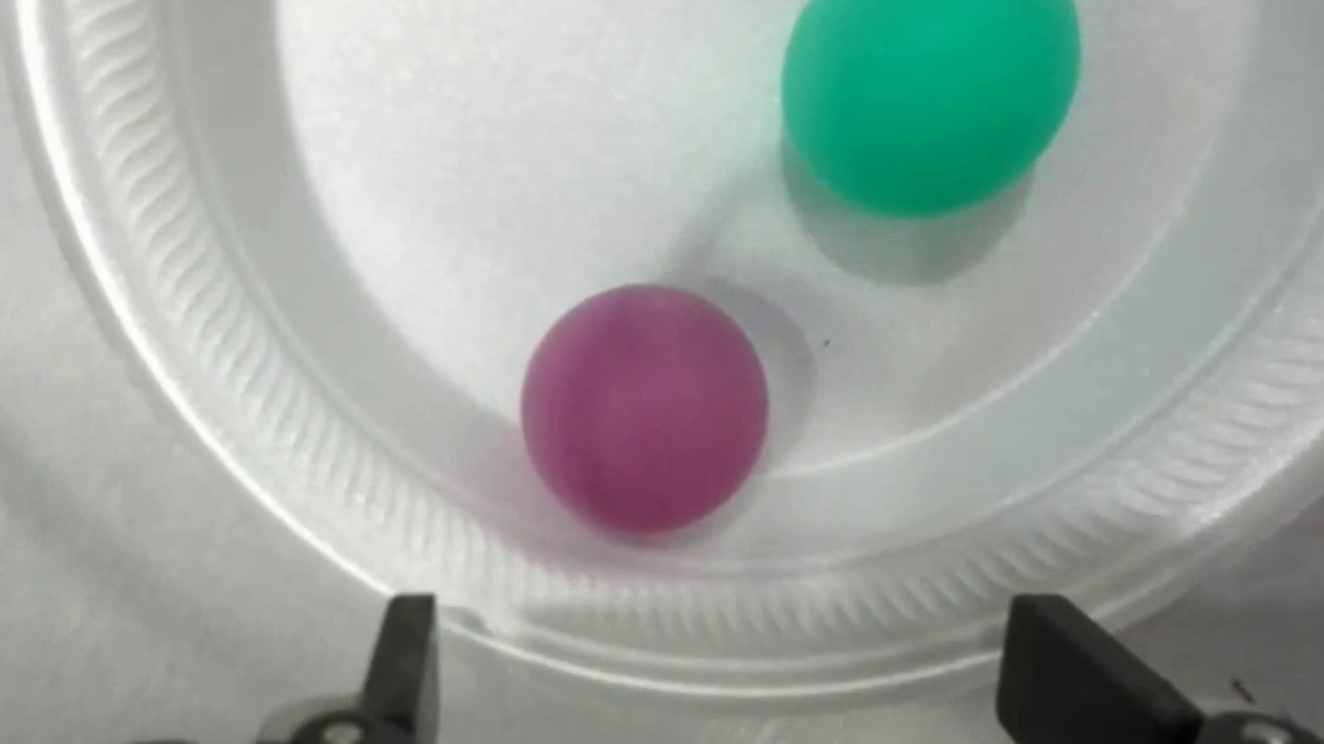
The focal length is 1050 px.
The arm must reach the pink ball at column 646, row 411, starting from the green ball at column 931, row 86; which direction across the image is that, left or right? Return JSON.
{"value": "left"}
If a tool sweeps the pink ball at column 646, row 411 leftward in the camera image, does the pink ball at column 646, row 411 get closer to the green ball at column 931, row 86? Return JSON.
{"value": "no"}
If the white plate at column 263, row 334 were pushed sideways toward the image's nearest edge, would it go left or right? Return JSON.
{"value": "left"}
